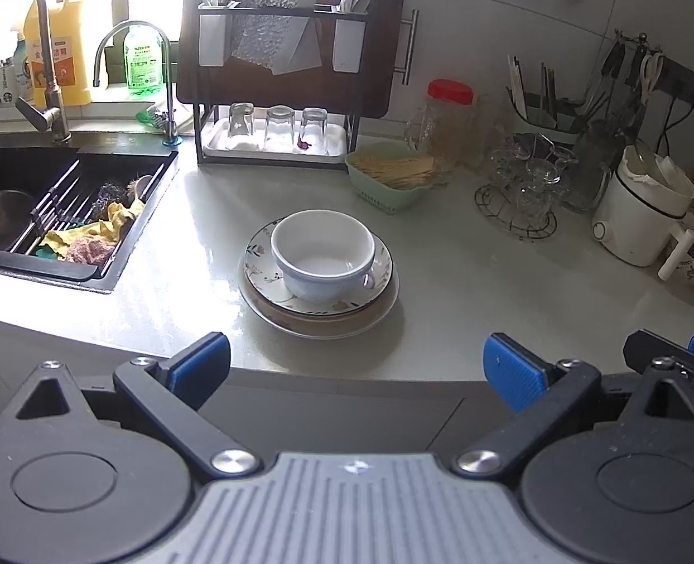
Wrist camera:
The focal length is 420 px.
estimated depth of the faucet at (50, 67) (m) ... 0.63
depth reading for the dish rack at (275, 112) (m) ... 0.74
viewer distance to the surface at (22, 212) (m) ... 0.80
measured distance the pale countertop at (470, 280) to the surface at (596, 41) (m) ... 0.65
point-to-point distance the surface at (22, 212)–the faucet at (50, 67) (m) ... 0.37
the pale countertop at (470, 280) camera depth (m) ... 0.61
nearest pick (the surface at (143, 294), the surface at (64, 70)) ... surface at (143, 294)
